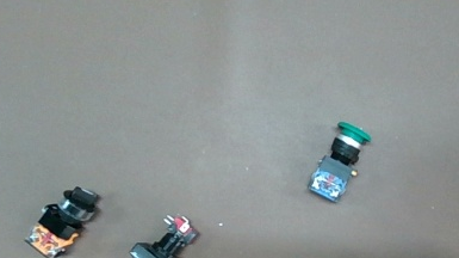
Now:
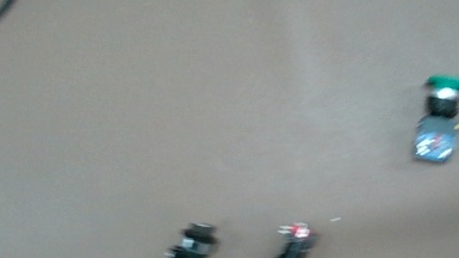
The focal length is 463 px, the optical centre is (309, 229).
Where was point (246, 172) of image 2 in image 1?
[147, 154]
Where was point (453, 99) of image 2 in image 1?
[357, 148]
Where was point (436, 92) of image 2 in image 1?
[343, 137]
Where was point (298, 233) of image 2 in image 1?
[180, 227]
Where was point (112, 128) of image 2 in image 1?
[22, 67]
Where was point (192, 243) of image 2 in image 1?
[71, 205]
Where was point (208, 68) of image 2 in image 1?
[139, 43]
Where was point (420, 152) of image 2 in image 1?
[315, 185]
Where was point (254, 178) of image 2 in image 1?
[154, 162]
